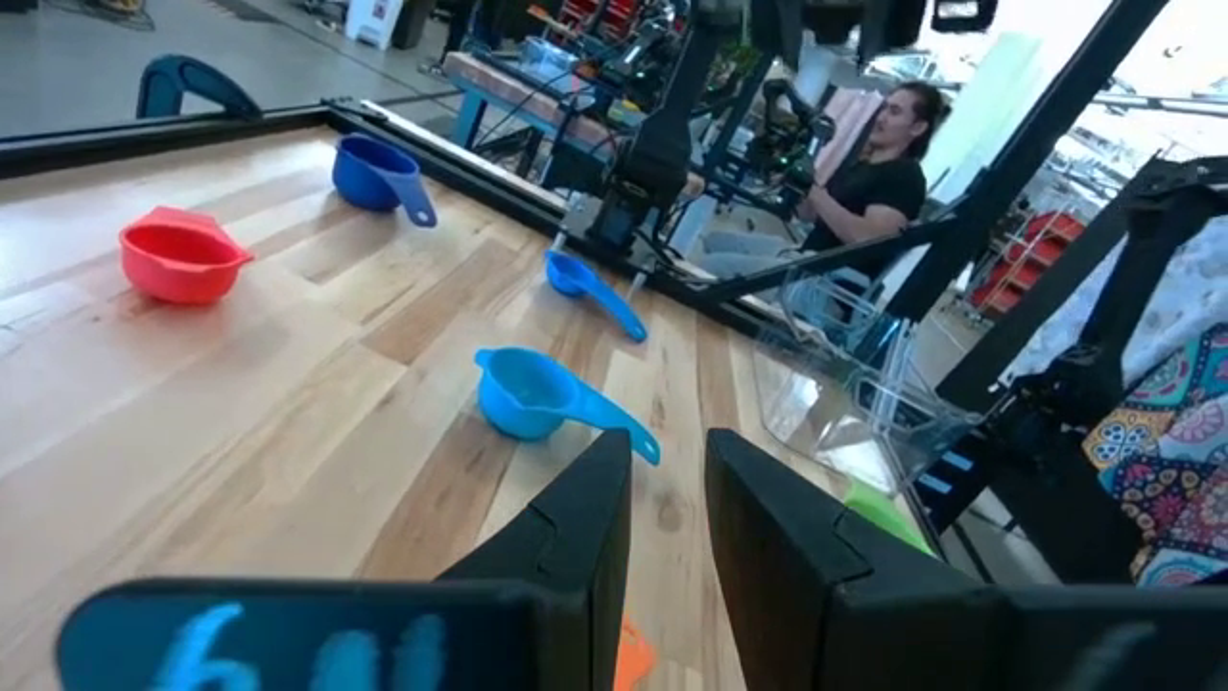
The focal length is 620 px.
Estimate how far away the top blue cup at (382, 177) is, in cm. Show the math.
Actual size ≈ 8.8 cm
Endpoints: (334, 163), (424, 190)
Size in the image = √((424 - 334)² + (190 - 163)²) = 94 px
Depth = focal length · actual size / size in the image = 620 · 8.8 / 94 = 58.0 cm
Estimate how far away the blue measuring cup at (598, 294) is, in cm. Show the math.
Actual size ≈ 11.6 cm
Endpoints: (546, 261), (641, 322)
Size in the image = √((641 - 546)² + (322 - 261)²) = 113 px
Depth = focal length · actual size / size in the image = 620 · 11.6 / 113 = 63.6 cm
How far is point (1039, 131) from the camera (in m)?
0.67
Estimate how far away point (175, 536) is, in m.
0.25
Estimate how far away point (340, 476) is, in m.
0.32
